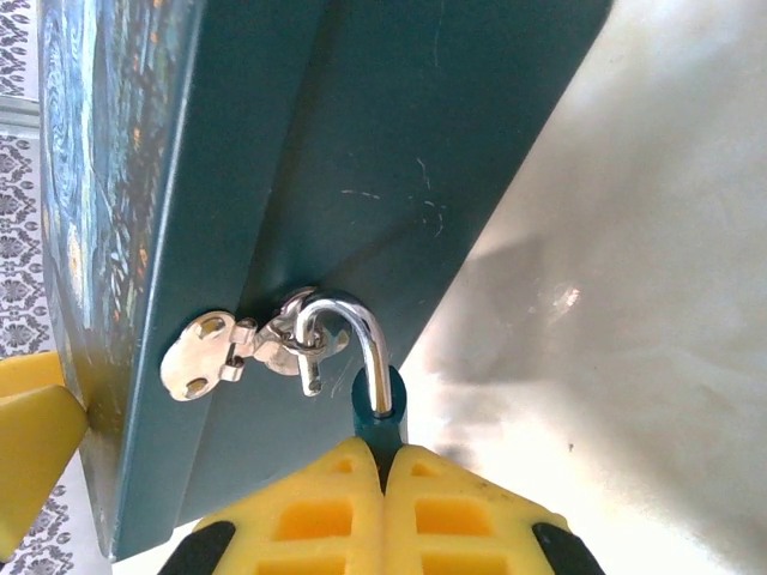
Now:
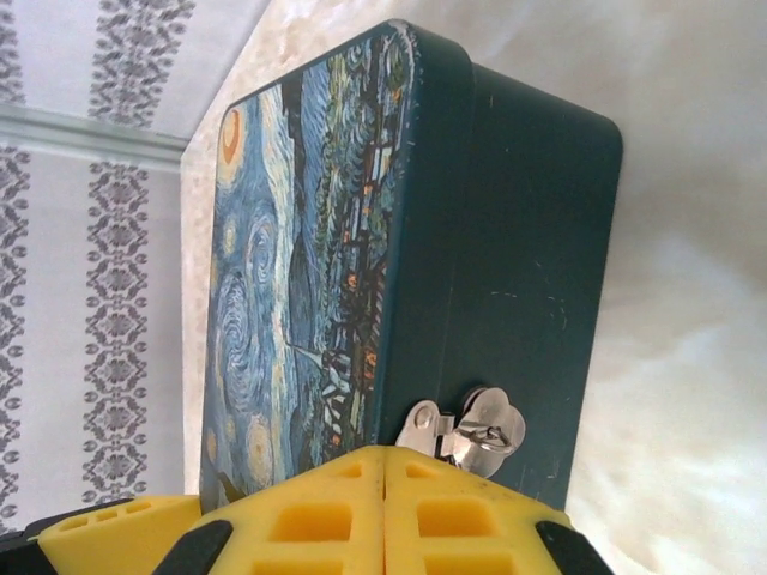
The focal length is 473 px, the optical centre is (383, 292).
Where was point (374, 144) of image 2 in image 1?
out of view
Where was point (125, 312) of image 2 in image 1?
[19, 277]
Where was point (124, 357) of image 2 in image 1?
[22, 321]
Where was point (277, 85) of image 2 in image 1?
out of view
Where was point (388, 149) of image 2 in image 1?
out of view
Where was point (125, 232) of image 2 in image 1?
[10, 201]
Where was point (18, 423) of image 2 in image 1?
out of view
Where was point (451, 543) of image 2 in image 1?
on the gripper
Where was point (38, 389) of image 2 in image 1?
out of view
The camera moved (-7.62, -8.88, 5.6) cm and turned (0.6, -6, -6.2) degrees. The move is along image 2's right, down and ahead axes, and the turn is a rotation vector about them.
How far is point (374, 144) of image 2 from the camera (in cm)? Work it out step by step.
In image 1: out of view, so can't triangulate
Estimated depth ≈ 9.7 cm
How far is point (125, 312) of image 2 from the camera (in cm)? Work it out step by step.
In image 1: (19, 277)
Lens distortion: small
With the camera's turn undone = (19, 277) rotated by (-0.6, 6, 6.2) degrees = (95, 249)
Shift in y = 249 - 312 = -63 px
Pixels from centre = 249 - 292 = -43 px
Depth = (focal length × move down - pixels from centre × move ahead) / shift = (473 × (-8.88) - (-43) × 5.6) / (-63) = (-4200.24 - (-240.8)) / (-63) = -3959.44 / (-63) = 62.8 cm
